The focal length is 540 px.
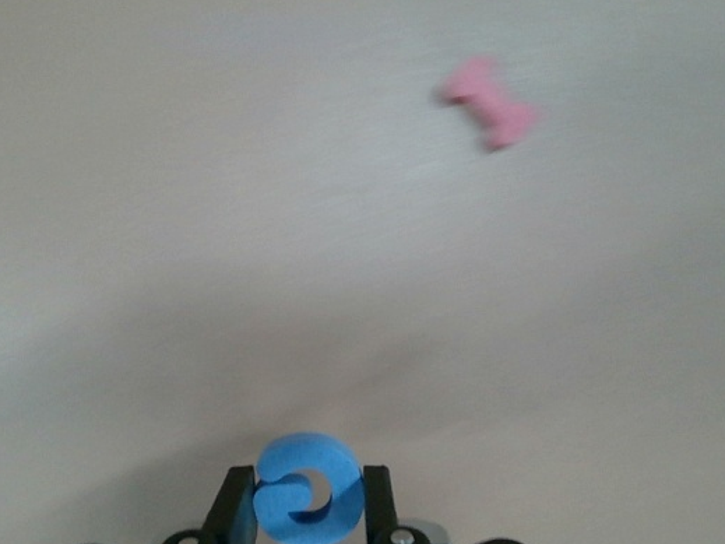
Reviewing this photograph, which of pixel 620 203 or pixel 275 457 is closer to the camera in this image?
pixel 275 457

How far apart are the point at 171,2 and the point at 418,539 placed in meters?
0.18

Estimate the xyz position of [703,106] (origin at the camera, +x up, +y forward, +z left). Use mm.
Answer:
(59, 198, -121)

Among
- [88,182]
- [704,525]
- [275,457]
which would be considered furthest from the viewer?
[704,525]

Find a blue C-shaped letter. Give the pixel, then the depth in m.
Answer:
(308, 488), 0.146 m

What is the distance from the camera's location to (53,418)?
187 mm

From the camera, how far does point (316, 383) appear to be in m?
0.19

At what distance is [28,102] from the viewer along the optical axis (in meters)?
0.18

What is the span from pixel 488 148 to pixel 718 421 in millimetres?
136

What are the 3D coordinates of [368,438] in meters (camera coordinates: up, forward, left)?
(-0.061, 0.195, -0.002)

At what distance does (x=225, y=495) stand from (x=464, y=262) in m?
0.11

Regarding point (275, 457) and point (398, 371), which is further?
point (398, 371)

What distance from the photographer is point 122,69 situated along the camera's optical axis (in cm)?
18.2

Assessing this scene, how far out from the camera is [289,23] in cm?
18.6

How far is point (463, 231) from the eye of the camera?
7.64 inches

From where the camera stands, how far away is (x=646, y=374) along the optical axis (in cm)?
20.2

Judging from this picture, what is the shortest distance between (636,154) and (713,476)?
4.95 inches

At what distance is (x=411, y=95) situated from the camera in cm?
19.0
